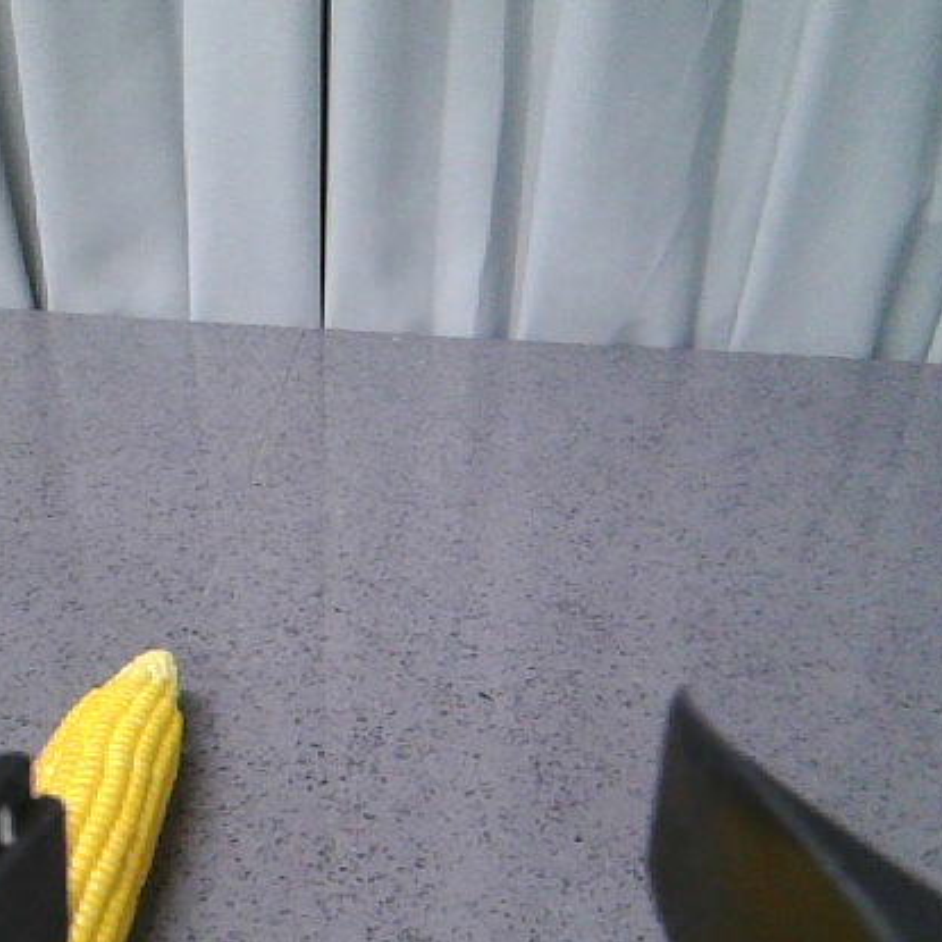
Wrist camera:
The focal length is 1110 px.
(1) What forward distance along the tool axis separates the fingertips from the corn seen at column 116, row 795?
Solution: 18.7 cm or so.
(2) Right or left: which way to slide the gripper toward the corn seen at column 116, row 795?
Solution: Left!
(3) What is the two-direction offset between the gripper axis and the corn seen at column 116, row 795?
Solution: It's 6.9 cm to the left and 12.4 cm down.
